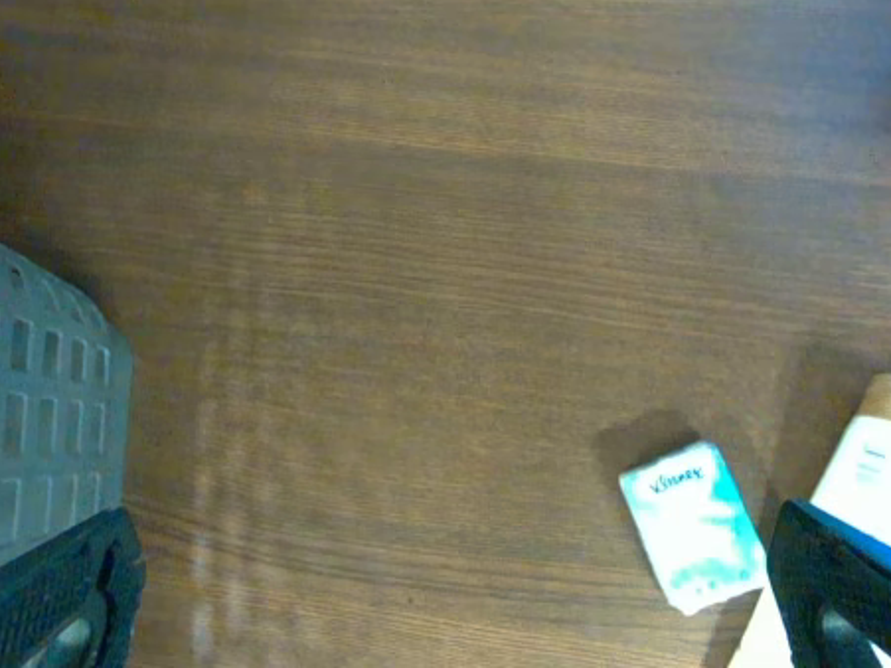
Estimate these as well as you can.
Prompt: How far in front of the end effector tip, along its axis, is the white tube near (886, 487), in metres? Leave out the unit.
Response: 0.178

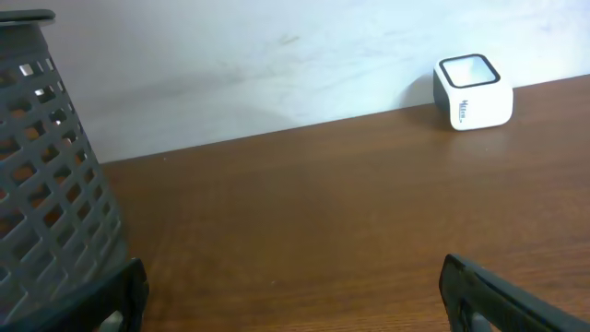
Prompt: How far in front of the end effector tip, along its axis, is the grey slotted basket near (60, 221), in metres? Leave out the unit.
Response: 0.156

